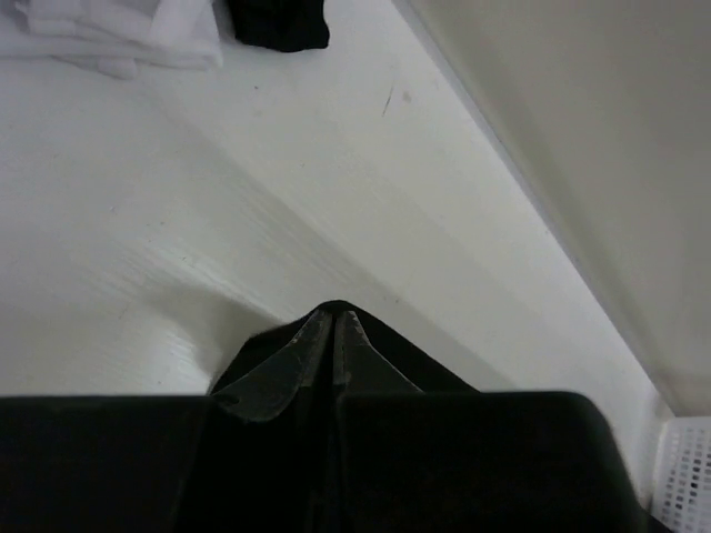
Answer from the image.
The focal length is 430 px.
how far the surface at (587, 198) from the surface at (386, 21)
10.3 inches
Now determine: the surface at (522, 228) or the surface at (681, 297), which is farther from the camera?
the surface at (681, 297)
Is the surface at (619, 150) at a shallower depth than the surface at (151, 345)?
no
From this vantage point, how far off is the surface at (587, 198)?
16.6 inches
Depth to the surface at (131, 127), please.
7.7 inches
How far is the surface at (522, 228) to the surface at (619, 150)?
3.9 inches
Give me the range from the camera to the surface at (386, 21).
11.7 inches
